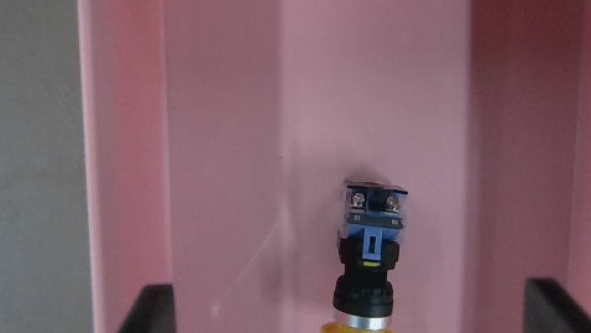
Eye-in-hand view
Which horizontal direction in the frame should the gripper slide to get away from the button at (x=365, y=277)?
left
Which horizontal direction in the frame leads the pink tray at (x=92, y=110) to the button at (x=365, y=277)?
right
In the image, going from the pink tray at (x=92, y=110) to the button at (x=365, y=277), is the direction up or down?
down
Hey, if I nudge the gripper 20 millimeters forward, are the fingertips going to end up short of the pink tray at (x=92, y=110)?
yes
